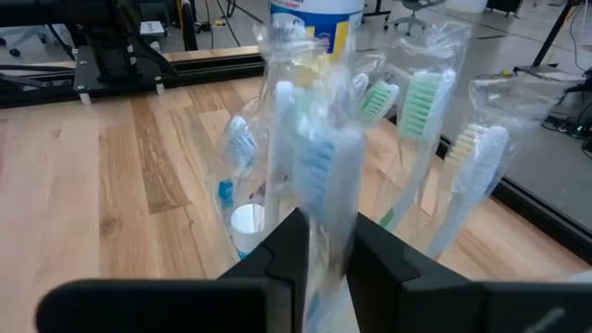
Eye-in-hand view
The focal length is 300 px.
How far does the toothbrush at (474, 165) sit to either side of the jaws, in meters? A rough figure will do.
Should be 0.05 m to the right.
